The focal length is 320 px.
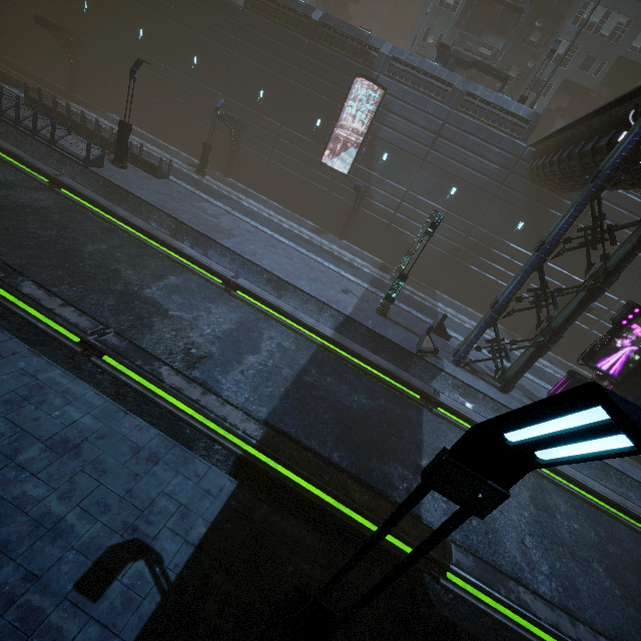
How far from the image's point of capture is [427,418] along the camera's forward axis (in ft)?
42.3

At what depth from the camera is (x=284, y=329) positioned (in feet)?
45.6

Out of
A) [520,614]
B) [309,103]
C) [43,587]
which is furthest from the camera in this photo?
[309,103]

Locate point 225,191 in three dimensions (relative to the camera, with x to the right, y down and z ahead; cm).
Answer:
(-739, -1005, 2502)

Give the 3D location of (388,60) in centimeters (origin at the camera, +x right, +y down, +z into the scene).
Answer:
(497, -1910, 2355)

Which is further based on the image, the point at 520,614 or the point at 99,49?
the point at 99,49

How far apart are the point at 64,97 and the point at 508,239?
39649 mm

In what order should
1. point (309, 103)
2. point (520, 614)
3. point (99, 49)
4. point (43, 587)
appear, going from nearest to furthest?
1. point (43, 587)
2. point (520, 614)
3. point (309, 103)
4. point (99, 49)

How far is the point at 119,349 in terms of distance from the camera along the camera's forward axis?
26.8 feet

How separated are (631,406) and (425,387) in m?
13.1

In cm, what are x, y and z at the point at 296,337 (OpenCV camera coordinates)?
(-101, 71, 1377)

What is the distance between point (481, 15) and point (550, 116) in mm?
12419

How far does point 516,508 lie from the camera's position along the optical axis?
1072 cm

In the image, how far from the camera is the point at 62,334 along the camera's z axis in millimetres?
8461

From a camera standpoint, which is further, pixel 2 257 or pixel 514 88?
pixel 514 88

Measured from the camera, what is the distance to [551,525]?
10.8m

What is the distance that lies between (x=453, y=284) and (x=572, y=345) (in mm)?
10653

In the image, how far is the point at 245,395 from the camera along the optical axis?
973 centimetres

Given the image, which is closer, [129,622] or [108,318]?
[129,622]

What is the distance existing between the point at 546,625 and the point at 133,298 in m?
14.2

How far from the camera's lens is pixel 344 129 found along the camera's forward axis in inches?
1017

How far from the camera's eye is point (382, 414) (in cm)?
1184

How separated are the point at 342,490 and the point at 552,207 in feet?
85.0
